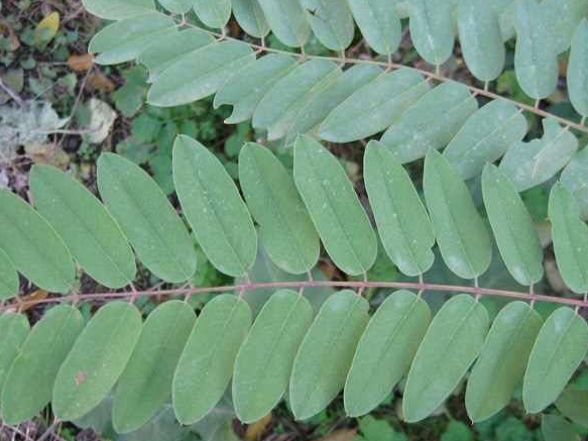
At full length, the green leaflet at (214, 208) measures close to four centimetres.
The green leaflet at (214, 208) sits sixteen centimetres from the camera.
